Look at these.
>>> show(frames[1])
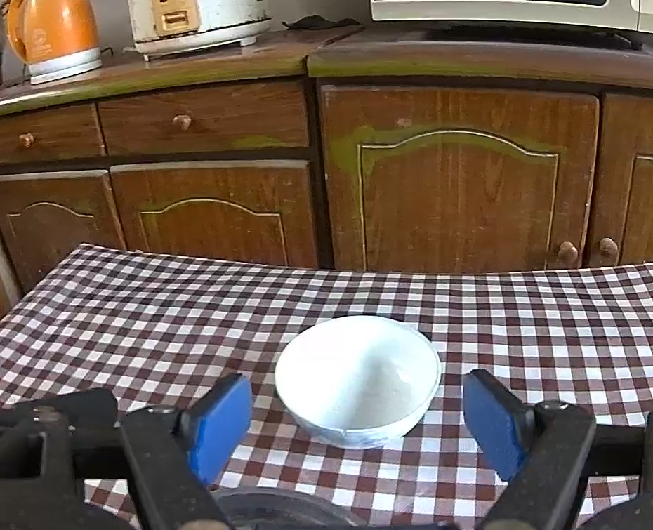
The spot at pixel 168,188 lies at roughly 32.6 in from the camera.
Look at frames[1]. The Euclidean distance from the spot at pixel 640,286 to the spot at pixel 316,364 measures 16.0 in.
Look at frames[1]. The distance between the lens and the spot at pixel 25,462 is 3.0 in.
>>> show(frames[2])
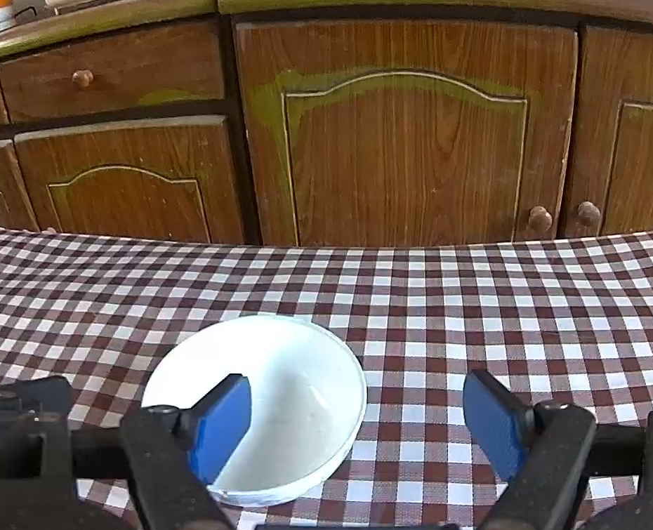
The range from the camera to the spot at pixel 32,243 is 22.8 in.
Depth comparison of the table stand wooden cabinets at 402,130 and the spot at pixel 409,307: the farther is the table stand wooden cabinets at 402,130.
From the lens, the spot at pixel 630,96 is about 18.4 in away.
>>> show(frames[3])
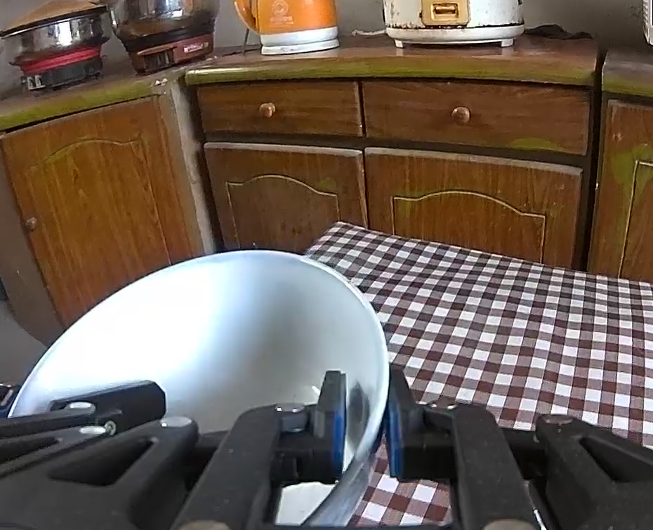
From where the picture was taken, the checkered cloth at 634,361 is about 18.5 in away.
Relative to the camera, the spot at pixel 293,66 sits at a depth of 34.1 in.
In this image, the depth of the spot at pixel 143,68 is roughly 45.0 in.
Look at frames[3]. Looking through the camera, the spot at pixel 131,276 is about 45.4 in away.
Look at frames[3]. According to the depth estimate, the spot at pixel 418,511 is 14.9 in from the camera.
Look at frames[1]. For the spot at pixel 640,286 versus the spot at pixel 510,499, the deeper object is the spot at pixel 640,286.
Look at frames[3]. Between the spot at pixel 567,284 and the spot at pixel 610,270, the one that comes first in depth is the spot at pixel 567,284.
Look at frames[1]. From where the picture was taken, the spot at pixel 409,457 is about 15.7 in away.
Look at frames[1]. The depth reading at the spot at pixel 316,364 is 17.3 in.
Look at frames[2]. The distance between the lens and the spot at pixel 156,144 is 25.2 in.
